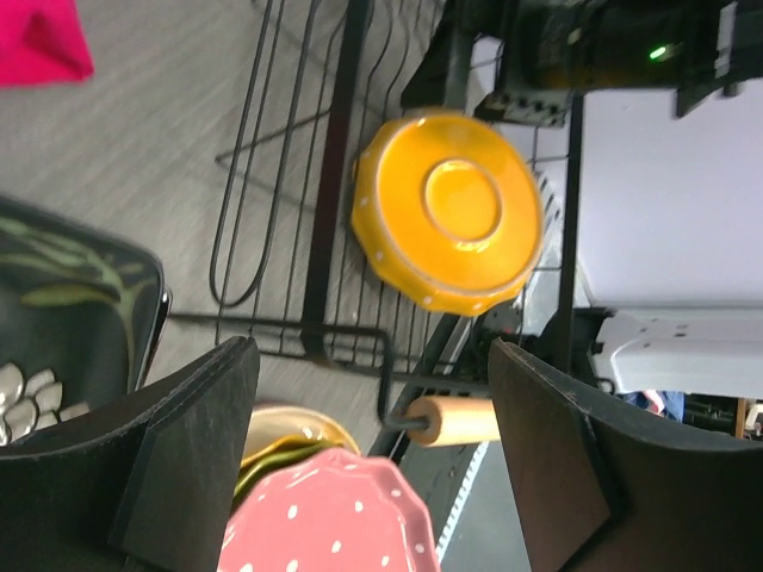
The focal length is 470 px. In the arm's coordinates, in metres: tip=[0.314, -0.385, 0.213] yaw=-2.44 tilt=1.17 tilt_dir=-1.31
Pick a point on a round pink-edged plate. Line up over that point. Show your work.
Round pink-edged plate: pixel (337, 511)
Where the gripper would land: (162, 342)
Error right in the image ≈ 0.107 m
Error up in the image ≈ -0.112 m
Image right, in the arm's axes = (cos(yaw), sin(yaw)) = (cos(-2.44), sin(-2.44)) = (-0.764, -0.645)
Image up, in the arm's axes = (-sin(yaw), cos(yaw)) = (0.645, -0.764)
Move = error right * image right + error up * image up = 0.107 * (-0.764, -0.645) + (-0.112) * (0.645, -0.764) = (-0.154, 0.017) m
Target = tip + move = (0.314, -0.385) + (-0.154, 0.017) = (0.160, -0.368) m
Length of the move = sqrt((-0.154)^2 + 0.017^2) = 0.155 m
Lined up before moving (within 0.02 m)? 0.155 >= 0.02, so no
